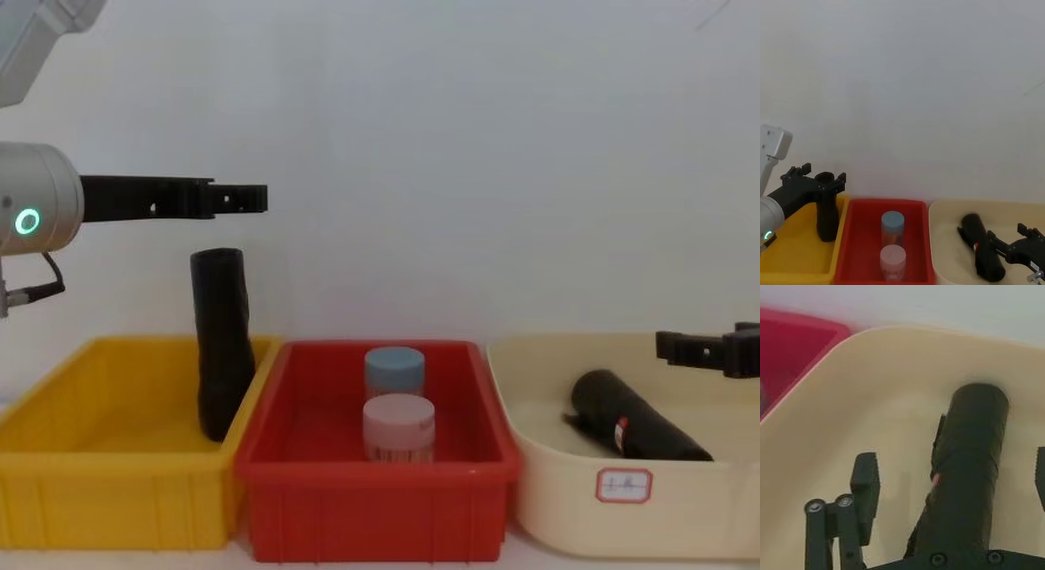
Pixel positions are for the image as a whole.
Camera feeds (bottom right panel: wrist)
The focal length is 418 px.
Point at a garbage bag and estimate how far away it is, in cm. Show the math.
Pixel: (965, 461)
Endpoints: (932, 466), (995, 481)
Size in the image = √((995 − 932)² + (481 − 466)²) = 65 px
Physical size ≈ 4.2 cm
Depth = focal length × physical size ÷ size in the image = 418 × 4.2 ÷ 65 = 27.0 cm
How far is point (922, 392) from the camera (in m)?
0.36
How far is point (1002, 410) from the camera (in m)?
0.32
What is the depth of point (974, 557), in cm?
11.6
